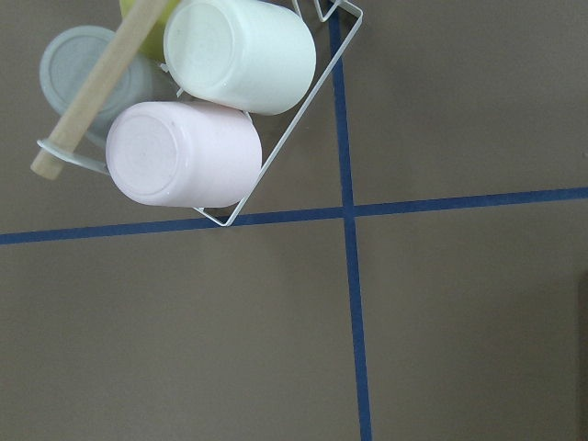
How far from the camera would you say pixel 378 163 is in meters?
0.384

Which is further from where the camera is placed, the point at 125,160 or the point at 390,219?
the point at 390,219

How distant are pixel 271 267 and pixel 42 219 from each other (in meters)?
0.227

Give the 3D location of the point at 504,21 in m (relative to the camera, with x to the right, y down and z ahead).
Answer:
(0.186, -0.179, 0.377)

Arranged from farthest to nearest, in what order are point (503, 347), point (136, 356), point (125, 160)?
point (136, 356)
point (503, 347)
point (125, 160)

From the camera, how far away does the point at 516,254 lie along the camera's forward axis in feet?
1.216

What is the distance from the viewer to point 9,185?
0.414m

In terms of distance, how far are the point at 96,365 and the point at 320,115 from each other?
313 millimetres

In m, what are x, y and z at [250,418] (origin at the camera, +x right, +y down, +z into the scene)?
(-0.040, 0.177, 0.388)

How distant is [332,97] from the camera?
389 millimetres

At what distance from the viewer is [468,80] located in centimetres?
37.9

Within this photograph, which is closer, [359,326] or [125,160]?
[125,160]

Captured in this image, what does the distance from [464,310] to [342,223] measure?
0.427 ft

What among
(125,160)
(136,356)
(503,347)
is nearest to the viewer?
(125,160)

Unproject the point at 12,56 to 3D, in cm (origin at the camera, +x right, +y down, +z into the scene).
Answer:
(-27.8, -16.4, 41.8)

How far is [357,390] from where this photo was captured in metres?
0.380

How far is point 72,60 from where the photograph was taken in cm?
24.2

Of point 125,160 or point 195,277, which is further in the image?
point 195,277

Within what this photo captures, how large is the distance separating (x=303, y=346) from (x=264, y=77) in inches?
9.37

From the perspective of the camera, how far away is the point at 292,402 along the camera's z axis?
15.15 inches

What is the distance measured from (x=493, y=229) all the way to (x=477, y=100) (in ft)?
0.375

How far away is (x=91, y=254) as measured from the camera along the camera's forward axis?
405 millimetres

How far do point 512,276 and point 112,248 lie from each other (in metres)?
0.363
